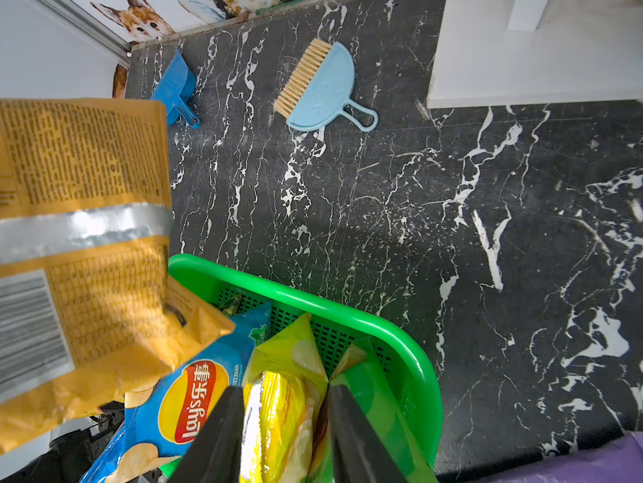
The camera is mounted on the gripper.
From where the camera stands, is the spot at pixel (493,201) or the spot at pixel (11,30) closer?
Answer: Going with the spot at pixel (493,201).
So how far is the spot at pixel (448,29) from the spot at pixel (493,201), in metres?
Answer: I get 0.190 m.
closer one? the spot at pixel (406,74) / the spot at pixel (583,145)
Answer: The spot at pixel (583,145) is closest.
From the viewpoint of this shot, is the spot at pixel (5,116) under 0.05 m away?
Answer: No.
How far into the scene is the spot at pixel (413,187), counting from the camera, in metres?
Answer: Around 0.345 m.
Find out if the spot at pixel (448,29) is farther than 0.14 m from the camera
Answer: Yes.
